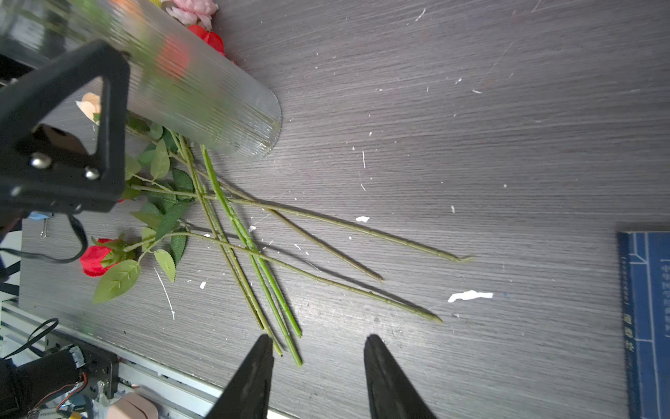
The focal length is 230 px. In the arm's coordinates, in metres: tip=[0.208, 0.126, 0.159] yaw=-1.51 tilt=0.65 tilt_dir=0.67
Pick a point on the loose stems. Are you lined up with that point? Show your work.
Loose stems: at (257, 254)
Where the gripper would land if lowered straight down: (380, 273)
Offset right in the picture ≈ -0.132 m
Offset up in the picture ≈ 0.014 m
Picture right, in the arm's axes = (cos(yaw), sin(yaw)) = (cos(-1.51), sin(-1.51)) = (0.061, -0.998)
Picture up, in the arm's axes = (-sin(yaw), cos(yaw)) = (0.998, 0.061)
Move = offset right · picture right + offset up · picture up = -0.132 · (0.061, -0.998) + 0.014 · (0.998, 0.061) = (0.006, 0.133) m
Target = tip + move = (0.208, 0.126) + (0.006, 0.133) = (0.214, 0.259) m
Distance to move = √(0.006² + 0.133²) = 0.133 m
Lined up (within 0.02 m)? 0.133 ≥ 0.02, so no
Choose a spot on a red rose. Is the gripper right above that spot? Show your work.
Red rose: at (95, 259)
Where the gripper would land if lowered straight down: (380, 273)
Offset right in the picture ≈ -0.378 m
Offset up in the picture ≈ 0.003 m
Picture right, in the arm's axes = (cos(yaw), sin(yaw)) = (cos(-1.51), sin(-1.51)) = (0.061, -0.998)
Picture up, in the arm's axes = (-sin(yaw), cos(yaw)) = (0.998, 0.061)
Move = offset right · picture right + offset up · picture up = -0.378 · (0.061, -0.998) + 0.003 · (0.998, 0.061) = (-0.020, 0.377) m
Target = tip + move = (0.208, 0.126) + (-0.020, 0.377) = (0.188, 0.503) m
Distance to move = √((-0.020)² + 0.377²) = 0.378 m
Lined up (within 0.02 m)? 0.378 ≥ 0.02, so no
